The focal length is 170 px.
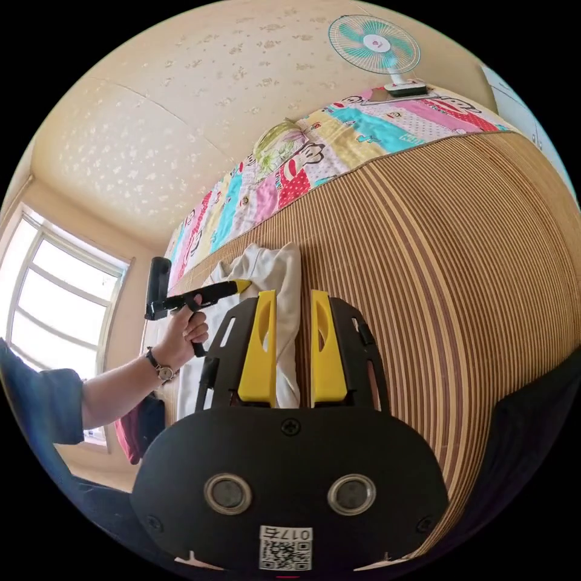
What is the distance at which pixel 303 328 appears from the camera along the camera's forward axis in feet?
0.870

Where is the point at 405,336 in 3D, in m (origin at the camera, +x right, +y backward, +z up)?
(0.141, -0.178, -0.048)

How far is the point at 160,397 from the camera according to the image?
505 millimetres

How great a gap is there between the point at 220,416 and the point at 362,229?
29.9cm

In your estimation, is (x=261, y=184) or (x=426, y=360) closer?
(x=426, y=360)

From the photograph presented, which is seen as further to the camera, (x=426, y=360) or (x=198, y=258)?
(x=198, y=258)

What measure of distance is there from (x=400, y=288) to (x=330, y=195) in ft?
0.845

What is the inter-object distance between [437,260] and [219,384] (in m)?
0.264

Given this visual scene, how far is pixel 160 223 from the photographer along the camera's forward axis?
4.139ft

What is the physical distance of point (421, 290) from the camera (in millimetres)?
179

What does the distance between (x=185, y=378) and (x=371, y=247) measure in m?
0.545

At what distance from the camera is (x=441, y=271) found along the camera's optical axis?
166mm

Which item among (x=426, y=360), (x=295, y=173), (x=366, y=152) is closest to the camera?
(x=426, y=360)

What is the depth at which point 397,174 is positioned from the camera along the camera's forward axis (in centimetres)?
23.8

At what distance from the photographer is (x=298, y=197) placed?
0.392m

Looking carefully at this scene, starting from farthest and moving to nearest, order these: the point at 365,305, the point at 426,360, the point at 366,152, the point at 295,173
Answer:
the point at 295,173 > the point at 366,152 > the point at 365,305 > the point at 426,360

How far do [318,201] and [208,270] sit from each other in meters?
0.423

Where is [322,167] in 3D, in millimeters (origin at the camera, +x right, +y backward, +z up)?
(87, -391, 365)

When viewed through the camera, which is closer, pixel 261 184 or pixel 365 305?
pixel 365 305

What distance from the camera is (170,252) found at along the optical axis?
115.2 cm

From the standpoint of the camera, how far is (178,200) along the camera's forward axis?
109.4 cm

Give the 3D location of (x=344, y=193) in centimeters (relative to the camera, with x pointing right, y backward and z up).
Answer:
(11.0, -30.6, 21.6)

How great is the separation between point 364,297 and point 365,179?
0.261 meters
